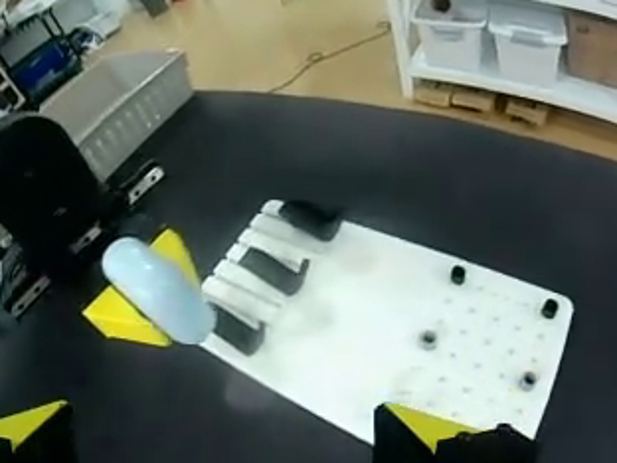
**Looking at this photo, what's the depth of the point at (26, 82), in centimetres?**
281.4

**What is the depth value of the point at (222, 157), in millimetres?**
498

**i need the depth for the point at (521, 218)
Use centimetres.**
34.2

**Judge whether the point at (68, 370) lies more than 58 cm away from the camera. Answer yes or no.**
No.

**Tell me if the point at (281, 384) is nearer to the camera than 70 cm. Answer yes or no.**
Yes.

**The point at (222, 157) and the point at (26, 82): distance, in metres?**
3.445

